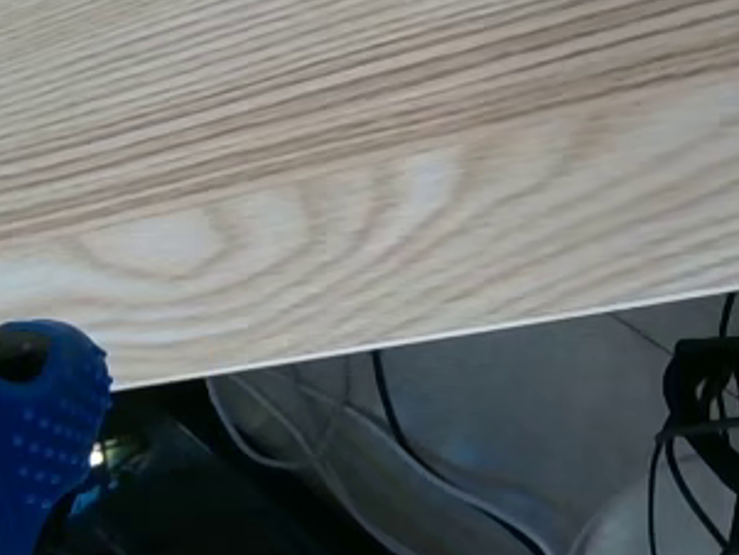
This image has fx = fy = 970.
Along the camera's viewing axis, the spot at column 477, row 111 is 17 cm out.
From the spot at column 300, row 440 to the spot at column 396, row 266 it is 86 cm.
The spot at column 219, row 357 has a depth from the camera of 20 cm.
